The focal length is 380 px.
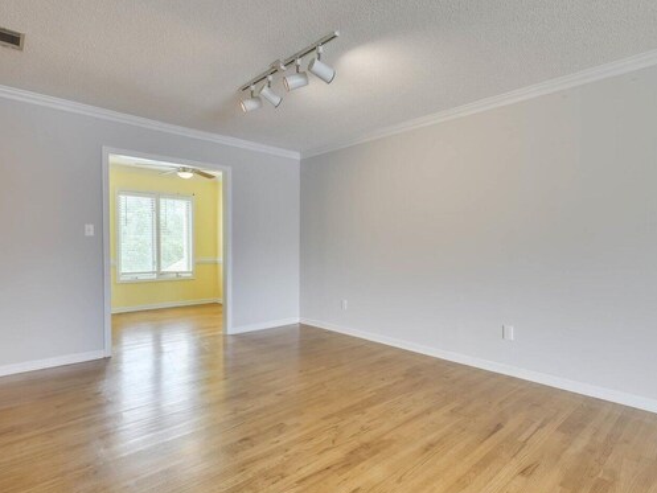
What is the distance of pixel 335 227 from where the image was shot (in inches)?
203

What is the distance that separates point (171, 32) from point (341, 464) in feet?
9.09

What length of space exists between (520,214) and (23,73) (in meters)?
4.21

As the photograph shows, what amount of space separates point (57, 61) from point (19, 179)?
49.4 inches

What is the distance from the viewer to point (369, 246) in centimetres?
471

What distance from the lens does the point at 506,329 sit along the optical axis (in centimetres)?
336

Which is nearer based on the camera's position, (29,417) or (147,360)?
(29,417)

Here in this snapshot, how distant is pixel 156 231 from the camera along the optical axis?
7.22 metres

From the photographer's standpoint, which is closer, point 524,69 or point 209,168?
point 524,69

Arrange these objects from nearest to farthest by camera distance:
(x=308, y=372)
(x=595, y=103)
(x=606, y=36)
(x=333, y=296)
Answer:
(x=606, y=36) < (x=595, y=103) < (x=308, y=372) < (x=333, y=296)

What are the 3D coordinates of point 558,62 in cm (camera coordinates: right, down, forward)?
(169, -134, 274)

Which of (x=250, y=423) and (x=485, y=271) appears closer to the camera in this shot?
(x=250, y=423)

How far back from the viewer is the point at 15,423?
2.55 m

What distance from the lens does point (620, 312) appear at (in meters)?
2.71

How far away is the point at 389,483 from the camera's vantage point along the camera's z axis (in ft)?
6.05

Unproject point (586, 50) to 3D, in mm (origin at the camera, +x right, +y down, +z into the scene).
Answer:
(1775, -1340, 2572)

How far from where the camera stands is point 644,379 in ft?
8.52

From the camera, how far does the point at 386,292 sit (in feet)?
14.7

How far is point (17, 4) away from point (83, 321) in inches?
108

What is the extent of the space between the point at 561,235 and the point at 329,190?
298cm

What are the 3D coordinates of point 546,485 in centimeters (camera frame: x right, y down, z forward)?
(109, 119, 180)

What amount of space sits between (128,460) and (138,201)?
5773mm

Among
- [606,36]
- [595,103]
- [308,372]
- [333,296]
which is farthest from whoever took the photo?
[333,296]
